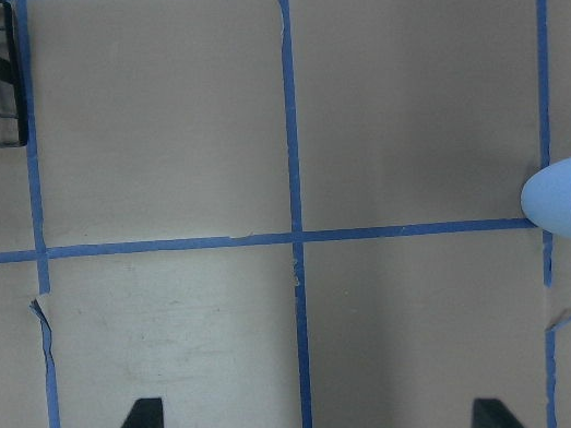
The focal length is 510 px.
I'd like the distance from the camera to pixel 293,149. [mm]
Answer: Approx. 481 millimeters
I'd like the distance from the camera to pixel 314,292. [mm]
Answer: Approx. 486 millimeters
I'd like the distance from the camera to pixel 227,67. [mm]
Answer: Approx. 476 millimeters
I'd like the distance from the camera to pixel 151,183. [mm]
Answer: Approx. 476 millimeters
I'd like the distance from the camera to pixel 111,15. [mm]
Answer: Approx. 470 millimeters
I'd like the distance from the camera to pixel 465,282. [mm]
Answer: Approx. 492 millimeters
